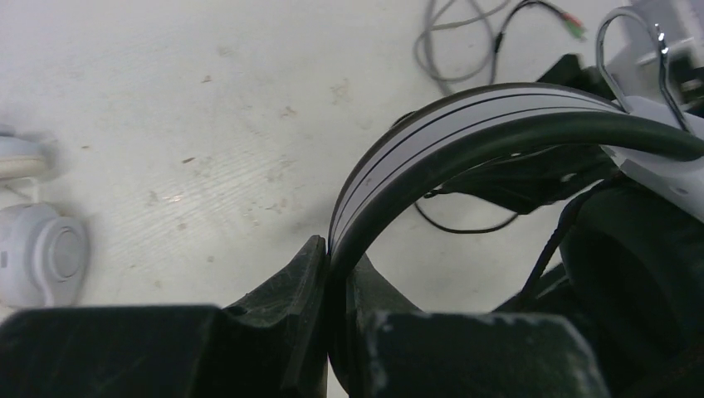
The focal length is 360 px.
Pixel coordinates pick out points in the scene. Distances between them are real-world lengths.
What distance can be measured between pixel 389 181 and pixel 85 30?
423mm

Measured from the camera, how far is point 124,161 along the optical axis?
0.371 meters

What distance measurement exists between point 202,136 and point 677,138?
39.4 cm

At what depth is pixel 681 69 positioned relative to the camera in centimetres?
18.5

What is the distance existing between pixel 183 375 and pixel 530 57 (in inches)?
23.91

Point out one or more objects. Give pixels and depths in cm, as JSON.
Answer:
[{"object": "headband", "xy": [466, 120], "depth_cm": 9.7}]

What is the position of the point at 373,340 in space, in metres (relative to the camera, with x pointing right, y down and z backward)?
(0.002, 0.012, -0.032)

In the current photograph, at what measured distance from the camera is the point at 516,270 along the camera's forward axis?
50.3 centimetres

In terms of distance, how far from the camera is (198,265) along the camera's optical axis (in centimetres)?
38.9

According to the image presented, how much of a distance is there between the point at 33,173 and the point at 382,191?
0.374 m

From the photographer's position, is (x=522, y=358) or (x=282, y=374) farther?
(x=282, y=374)

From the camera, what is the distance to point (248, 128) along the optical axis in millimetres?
407

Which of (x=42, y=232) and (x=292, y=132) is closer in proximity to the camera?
(x=42, y=232)

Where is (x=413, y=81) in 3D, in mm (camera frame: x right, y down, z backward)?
(82, -159, -466)

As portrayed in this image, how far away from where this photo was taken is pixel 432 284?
466 millimetres

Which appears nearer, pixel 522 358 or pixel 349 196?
pixel 522 358

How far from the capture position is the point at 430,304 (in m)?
0.465

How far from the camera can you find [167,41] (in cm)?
38.5
